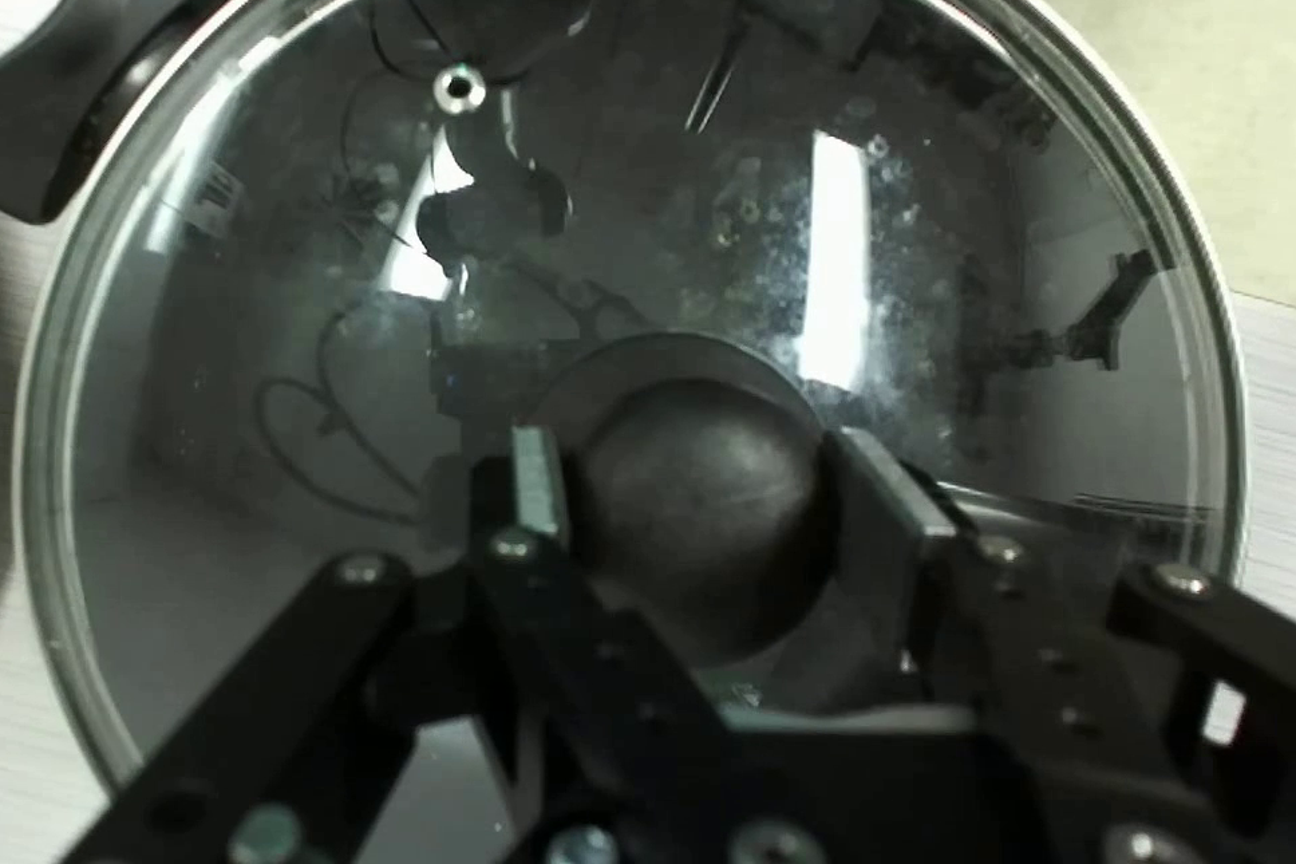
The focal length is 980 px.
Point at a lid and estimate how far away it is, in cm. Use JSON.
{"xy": [556, 129], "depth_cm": 21.0}
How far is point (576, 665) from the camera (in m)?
0.097
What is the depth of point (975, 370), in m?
0.219
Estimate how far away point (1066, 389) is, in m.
0.219
